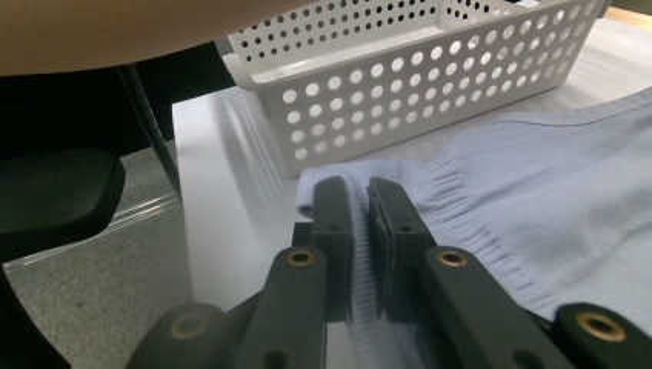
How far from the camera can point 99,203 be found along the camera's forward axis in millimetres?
213

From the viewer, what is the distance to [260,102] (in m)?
0.202

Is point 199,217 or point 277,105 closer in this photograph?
point 277,105

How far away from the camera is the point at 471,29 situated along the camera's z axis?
220 mm

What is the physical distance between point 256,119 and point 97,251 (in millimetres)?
1132

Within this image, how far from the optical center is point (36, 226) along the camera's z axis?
0.200m

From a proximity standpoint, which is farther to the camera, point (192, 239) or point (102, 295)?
point (102, 295)

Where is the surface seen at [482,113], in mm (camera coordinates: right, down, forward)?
(133, -61, 284)

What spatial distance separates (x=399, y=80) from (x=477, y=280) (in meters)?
0.191

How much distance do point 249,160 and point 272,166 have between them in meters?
0.023

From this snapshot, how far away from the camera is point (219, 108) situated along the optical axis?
0.349m

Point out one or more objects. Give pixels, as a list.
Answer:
- hem fabric [491, 208]

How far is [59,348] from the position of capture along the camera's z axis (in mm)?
914

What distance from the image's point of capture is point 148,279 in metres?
1.043

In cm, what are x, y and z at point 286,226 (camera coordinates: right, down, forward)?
(-2.6, 2.9, 22.5)

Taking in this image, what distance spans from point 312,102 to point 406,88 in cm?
6.9

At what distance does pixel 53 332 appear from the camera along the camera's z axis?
949 millimetres

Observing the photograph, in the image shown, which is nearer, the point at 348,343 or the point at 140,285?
the point at 348,343
